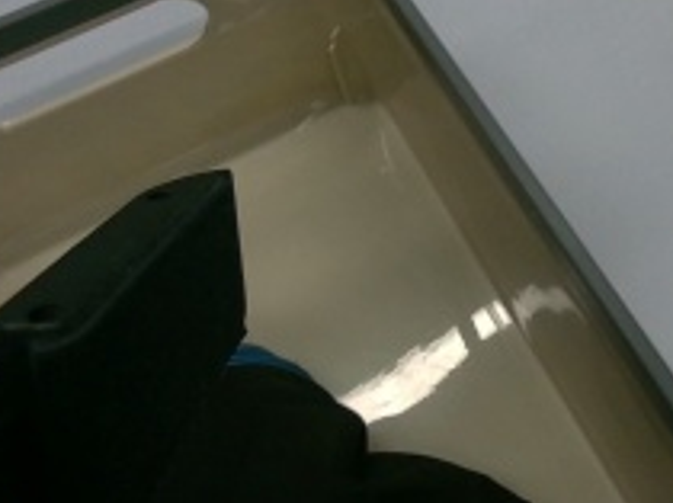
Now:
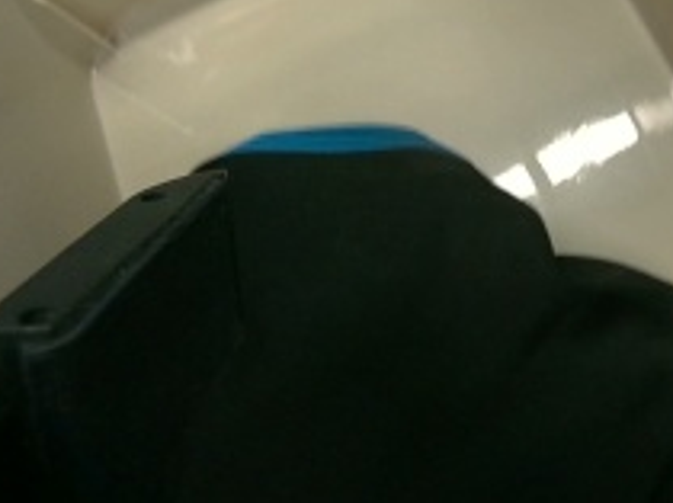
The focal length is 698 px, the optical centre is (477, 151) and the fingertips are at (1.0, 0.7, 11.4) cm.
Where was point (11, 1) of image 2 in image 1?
out of view
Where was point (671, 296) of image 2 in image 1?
[471, 485]
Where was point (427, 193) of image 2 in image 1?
[245, 404]
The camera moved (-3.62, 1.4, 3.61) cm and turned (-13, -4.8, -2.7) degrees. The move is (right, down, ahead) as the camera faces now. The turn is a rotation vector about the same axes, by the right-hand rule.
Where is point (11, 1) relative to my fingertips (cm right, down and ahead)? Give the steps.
Match in image 1: out of view, so can't triangulate
Estimated depth ≈ 19.8 cm
Right of the camera ≈ -13.4 cm
Down from the camera ≈ -4.3 cm
From the fingertips = (right, down, depth) - fingertips = (-13.4, -4.3, 19.8) - (1.0, 0.7, 11.4) = (-14.4, -5.0, 8.4) cm
Between the fingers? no
